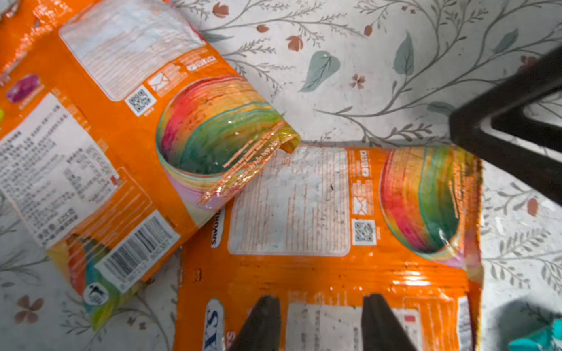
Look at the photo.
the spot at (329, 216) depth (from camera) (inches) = 5.4
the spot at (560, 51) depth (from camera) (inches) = 3.0
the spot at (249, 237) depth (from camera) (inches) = 5.6
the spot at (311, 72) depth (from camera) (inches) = 6.9
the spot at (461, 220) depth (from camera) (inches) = 5.2
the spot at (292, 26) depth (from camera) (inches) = 7.1
